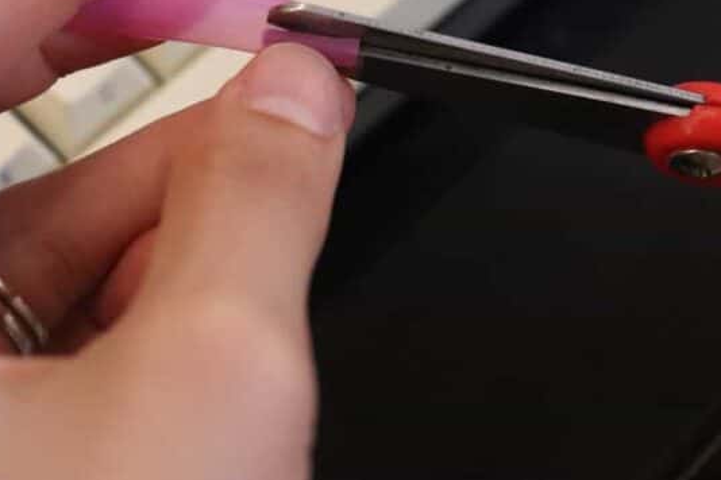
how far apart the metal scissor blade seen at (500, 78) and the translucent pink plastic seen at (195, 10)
~4 cm
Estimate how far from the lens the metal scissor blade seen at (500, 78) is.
~27 cm
